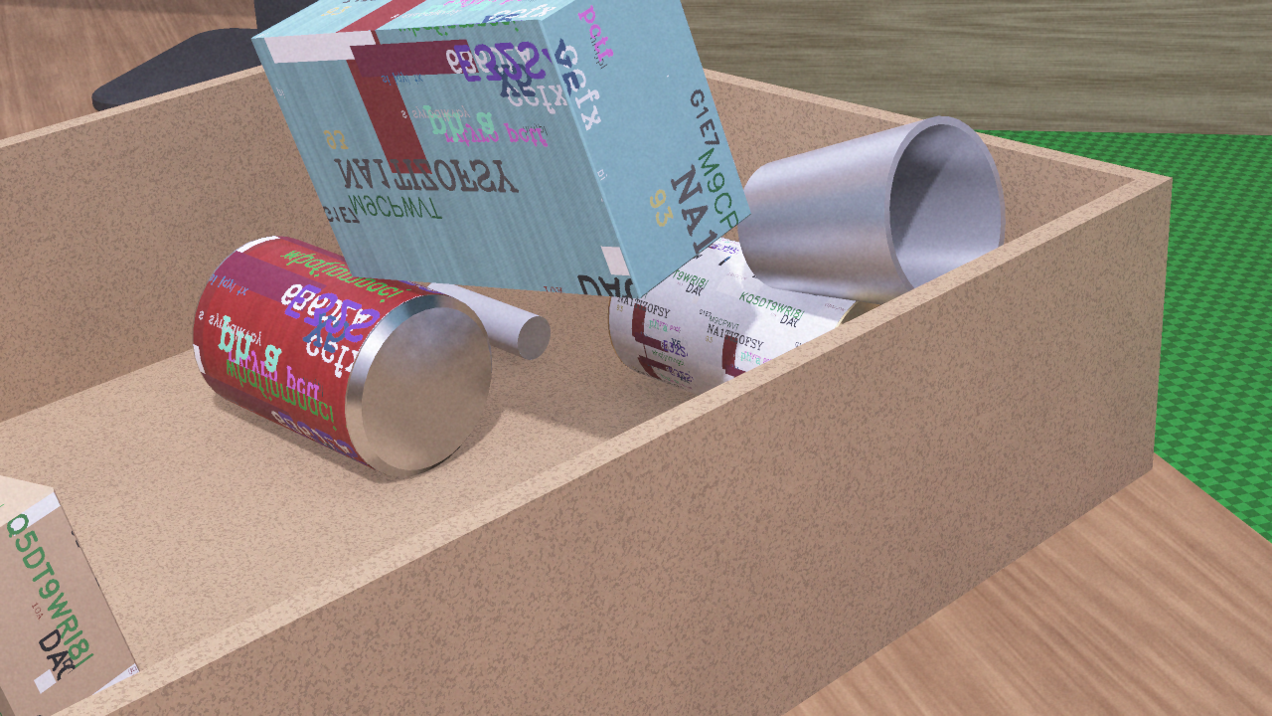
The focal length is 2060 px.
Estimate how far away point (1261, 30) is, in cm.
296.4
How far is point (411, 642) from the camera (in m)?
0.53
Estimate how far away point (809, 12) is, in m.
3.08
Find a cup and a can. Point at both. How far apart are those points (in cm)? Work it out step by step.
Cup: at (847, 220), depth ≈ 73.6 cm
Can: at (343, 354), depth ≈ 78.2 cm
Offset across the image ≈ 19.3 cm
Depth offset = 78.2 - 73.6 = 4.6 cm
Total distance = sqrt(offset across the image^2 + depth offset^2) = sqrt(19.3^2 + 4.6^2) = 19.8 cm
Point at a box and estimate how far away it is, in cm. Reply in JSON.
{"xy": [508, 139], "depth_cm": 69.9}
